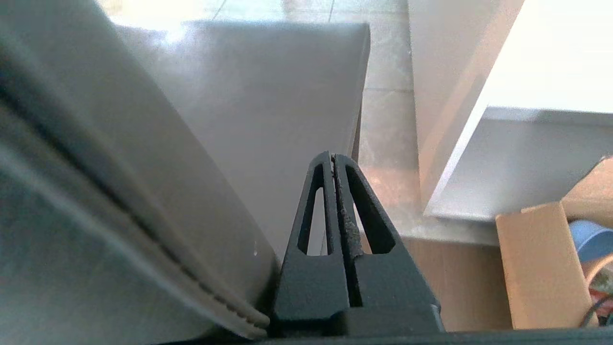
More than 100 cm between the camera and the brown cardboard box? Return a boolean. Not visible? Then just say "N/A". -> False.
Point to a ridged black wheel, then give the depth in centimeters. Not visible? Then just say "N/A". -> N/A
which is deeper pixel (201,41) or pixel (539,293) -> Pixel (539,293).
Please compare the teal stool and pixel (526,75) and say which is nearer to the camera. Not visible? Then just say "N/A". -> N/A
